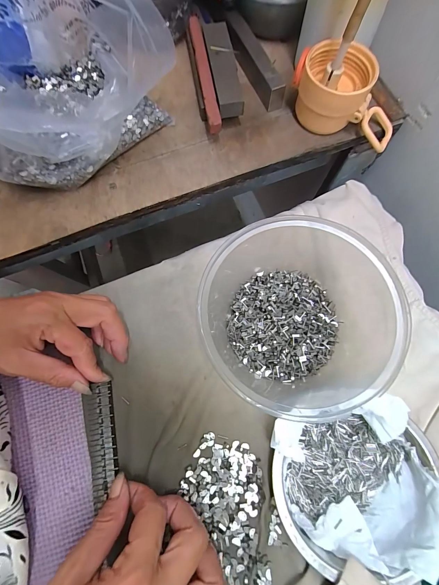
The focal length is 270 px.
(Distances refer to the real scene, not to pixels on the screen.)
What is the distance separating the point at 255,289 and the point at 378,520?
204mm

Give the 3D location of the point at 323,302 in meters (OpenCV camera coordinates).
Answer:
(0.096, 0.009, 0.248)

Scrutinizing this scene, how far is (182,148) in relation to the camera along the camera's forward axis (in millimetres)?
274

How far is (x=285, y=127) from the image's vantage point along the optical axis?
0.280m

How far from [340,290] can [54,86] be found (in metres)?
0.336

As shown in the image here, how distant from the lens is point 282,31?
1.009ft

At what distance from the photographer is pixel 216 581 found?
17.0 cm

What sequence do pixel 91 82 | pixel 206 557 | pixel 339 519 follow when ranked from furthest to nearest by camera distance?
1. pixel 91 82
2. pixel 339 519
3. pixel 206 557

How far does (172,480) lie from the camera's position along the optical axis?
21.6cm

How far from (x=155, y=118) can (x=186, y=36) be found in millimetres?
126

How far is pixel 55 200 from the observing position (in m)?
0.261

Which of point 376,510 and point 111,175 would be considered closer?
point 376,510

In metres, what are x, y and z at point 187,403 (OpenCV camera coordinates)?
(-0.028, 0.096, 0.232)

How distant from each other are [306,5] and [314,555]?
0.467 m

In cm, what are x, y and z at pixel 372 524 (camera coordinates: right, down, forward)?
(11.7, 17.7, 20.5)

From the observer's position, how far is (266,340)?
0.241m

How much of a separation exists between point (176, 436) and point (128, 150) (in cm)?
27.5

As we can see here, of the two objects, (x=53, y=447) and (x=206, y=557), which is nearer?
(x=206, y=557)

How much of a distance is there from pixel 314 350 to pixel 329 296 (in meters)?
0.053

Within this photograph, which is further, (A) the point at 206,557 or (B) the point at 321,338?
(B) the point at 321,338

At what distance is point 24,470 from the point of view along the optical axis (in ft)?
0.724

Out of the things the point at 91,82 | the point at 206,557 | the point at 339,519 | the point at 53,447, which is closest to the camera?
the point at 206,557

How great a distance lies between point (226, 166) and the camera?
10.53 inches
